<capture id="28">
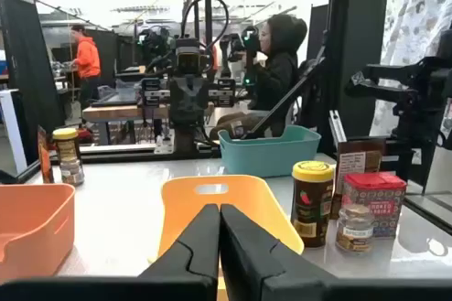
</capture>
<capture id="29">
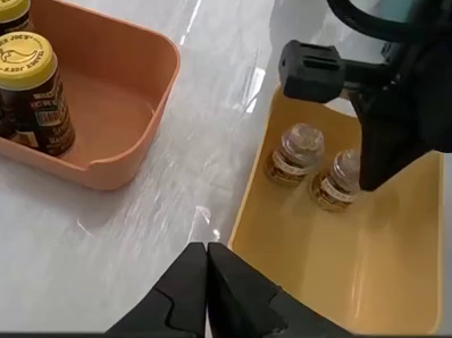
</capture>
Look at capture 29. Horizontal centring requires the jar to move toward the right.
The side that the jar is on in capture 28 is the right.
